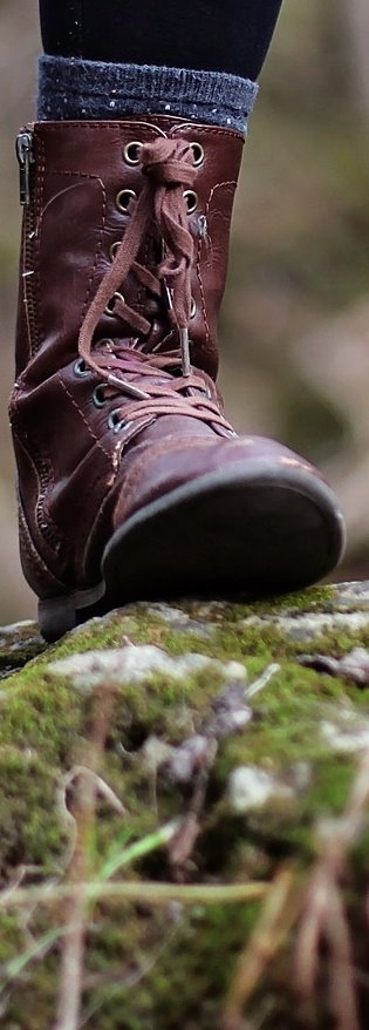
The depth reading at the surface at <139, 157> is 86.6 cm.
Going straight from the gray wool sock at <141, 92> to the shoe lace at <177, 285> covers 9.9 cm.
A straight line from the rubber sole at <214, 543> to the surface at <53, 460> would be 17.4 cm long.
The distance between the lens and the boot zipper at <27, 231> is 91.1 cm.
